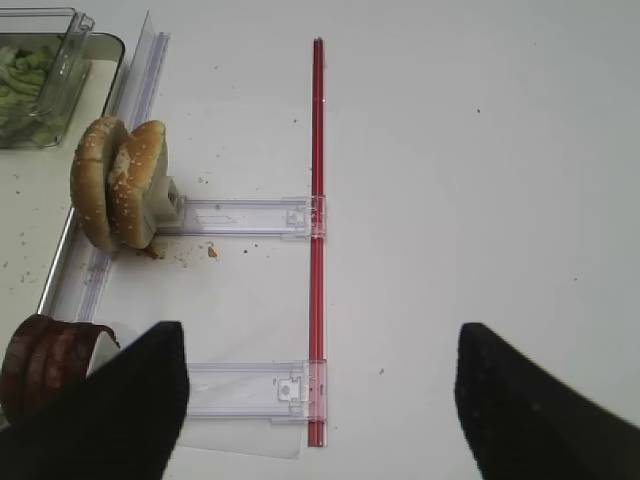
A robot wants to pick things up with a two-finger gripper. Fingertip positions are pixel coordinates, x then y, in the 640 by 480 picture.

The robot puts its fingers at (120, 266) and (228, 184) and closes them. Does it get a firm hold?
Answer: No

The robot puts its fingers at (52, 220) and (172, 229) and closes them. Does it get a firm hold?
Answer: No

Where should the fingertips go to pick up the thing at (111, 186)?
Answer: [[60, 186], [186, 160]]

